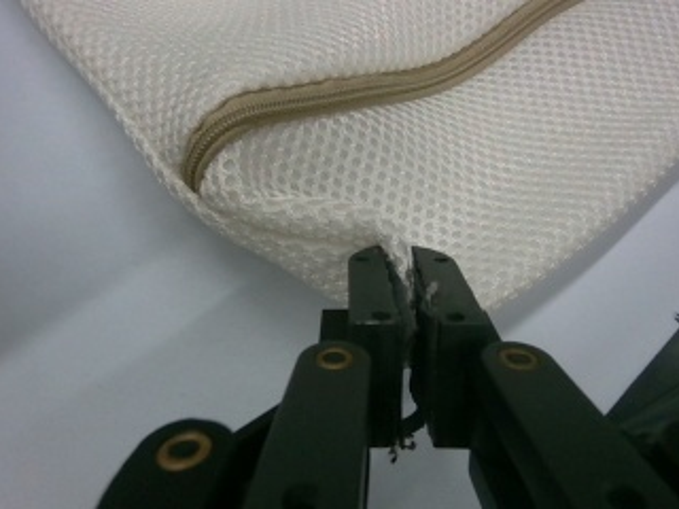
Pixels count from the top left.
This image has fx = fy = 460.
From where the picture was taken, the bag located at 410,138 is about 14.9 cm away.
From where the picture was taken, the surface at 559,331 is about 14.0 cm away.
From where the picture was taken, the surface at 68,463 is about 11.6 cm away.
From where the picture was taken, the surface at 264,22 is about 16.8 cm away.
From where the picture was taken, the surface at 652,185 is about 15.7 cm away.
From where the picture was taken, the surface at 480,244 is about 12.6 cm away.
